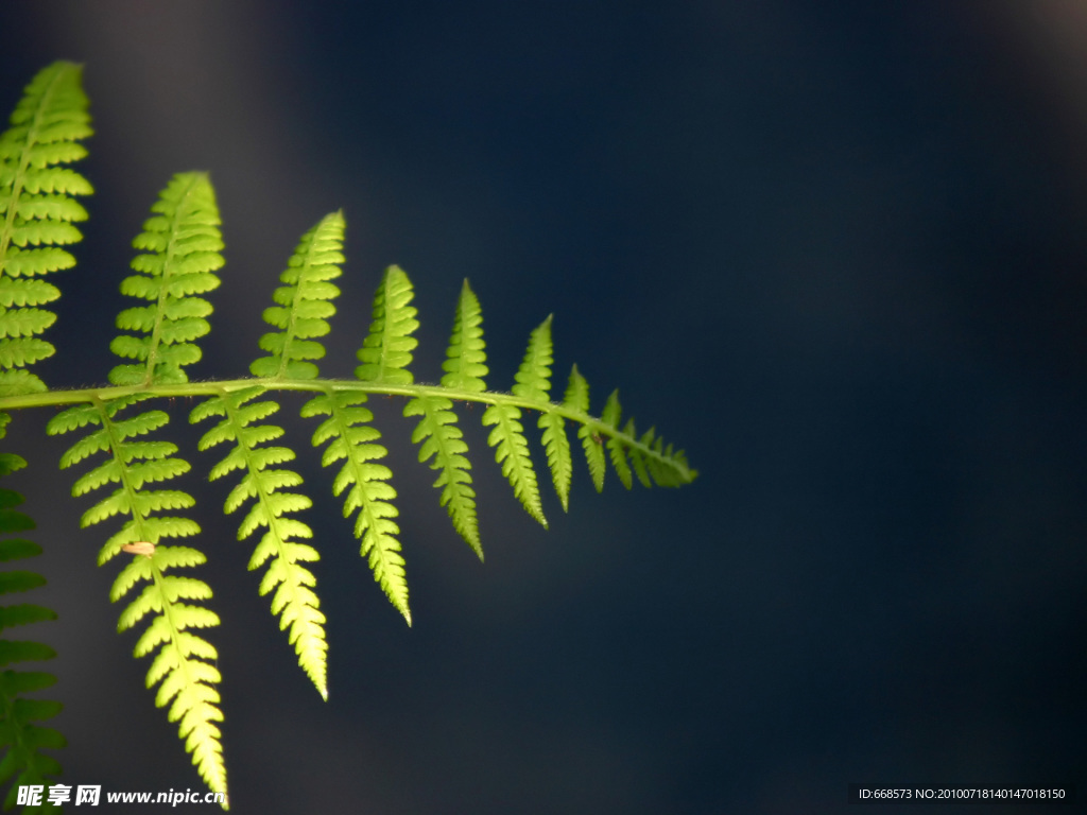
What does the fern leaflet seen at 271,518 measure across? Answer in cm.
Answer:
The fern leaflet seen at 271,518: about 1.1 cm.
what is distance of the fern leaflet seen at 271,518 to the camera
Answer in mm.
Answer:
The fern leaflet seen at 271,518 sits about 117 mm away.
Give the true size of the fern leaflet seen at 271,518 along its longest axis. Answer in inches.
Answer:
around 1.9 in
